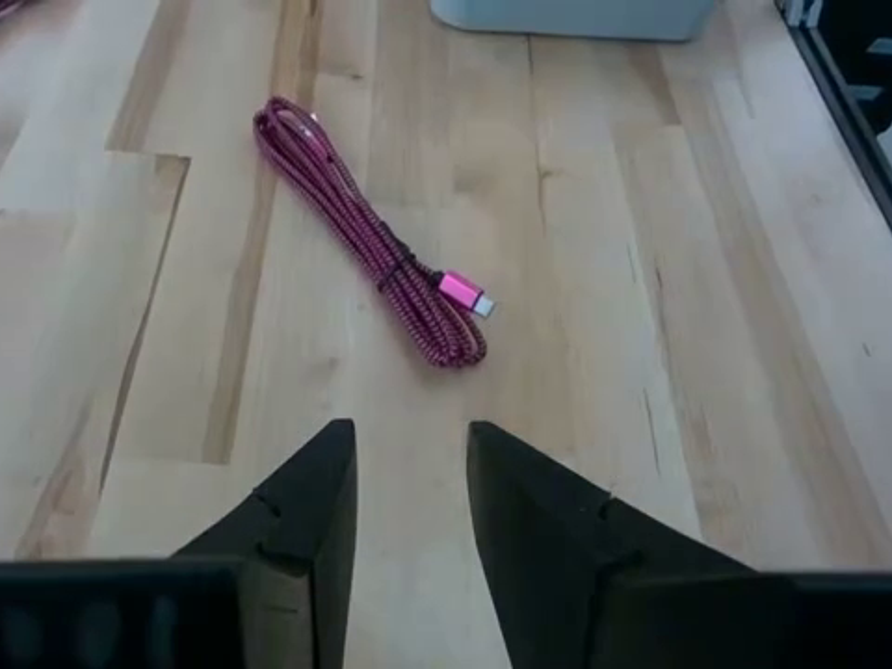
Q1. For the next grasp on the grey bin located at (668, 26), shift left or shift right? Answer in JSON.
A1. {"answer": "right"}

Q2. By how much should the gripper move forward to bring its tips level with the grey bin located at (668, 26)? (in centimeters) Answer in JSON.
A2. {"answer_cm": 32.0}

